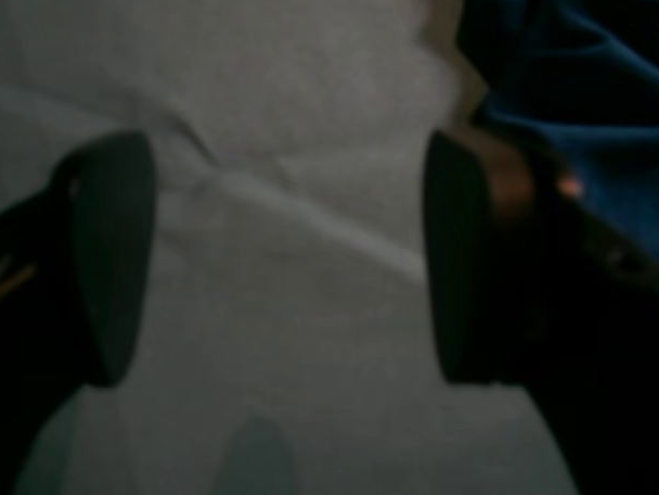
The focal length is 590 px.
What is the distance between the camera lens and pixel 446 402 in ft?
0.603

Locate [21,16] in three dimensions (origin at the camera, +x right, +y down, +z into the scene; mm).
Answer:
(-89, -67, 165)

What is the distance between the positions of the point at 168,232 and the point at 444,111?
11.0 centimetres

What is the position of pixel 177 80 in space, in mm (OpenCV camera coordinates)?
(-47, -51, 178)

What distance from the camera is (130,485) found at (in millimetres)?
146

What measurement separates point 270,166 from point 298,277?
3.6cm

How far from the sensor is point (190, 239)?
6.58 inches

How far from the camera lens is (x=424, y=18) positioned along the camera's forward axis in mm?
223

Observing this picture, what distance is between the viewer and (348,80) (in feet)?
0.664

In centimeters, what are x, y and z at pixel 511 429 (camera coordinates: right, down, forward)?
(5.7, 5.7, 19.0)

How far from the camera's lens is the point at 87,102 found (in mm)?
166

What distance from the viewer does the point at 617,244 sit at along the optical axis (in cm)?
7.9

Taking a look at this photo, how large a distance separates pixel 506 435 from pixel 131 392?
4.52 inches

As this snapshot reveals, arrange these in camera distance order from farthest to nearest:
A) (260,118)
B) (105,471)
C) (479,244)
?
(260,118) > (105,471) > (479,244)

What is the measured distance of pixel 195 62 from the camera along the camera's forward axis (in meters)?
0.182

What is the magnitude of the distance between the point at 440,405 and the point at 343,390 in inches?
1.27

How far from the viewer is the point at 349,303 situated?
18.0cm

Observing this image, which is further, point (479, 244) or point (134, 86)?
point (134, 86)

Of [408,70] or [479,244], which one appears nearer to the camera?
[479,244]

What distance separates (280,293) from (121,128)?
66 millimetres

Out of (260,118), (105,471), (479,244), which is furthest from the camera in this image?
(260,118)

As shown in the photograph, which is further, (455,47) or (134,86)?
(455,47)
